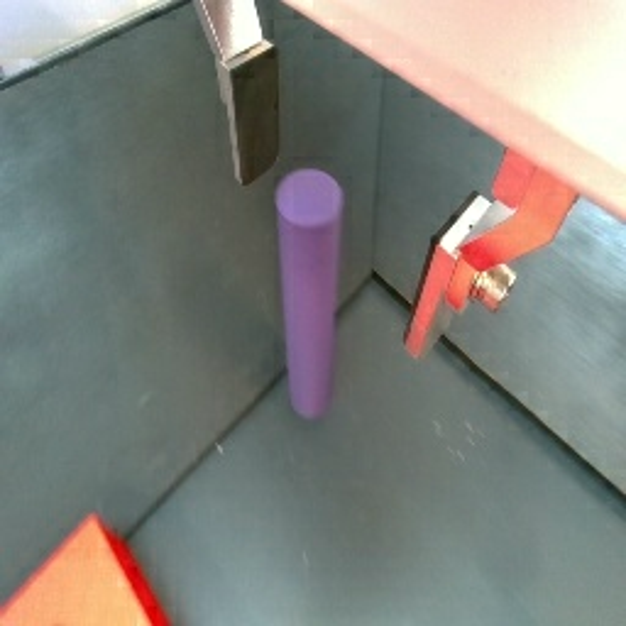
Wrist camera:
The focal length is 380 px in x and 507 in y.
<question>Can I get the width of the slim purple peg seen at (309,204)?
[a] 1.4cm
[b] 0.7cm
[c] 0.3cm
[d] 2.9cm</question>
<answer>[d]</answer>
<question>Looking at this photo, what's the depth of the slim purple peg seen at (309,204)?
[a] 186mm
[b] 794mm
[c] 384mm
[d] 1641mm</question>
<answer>[a]</answer>
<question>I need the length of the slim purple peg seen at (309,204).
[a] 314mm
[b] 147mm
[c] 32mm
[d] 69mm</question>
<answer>[b]</answer>
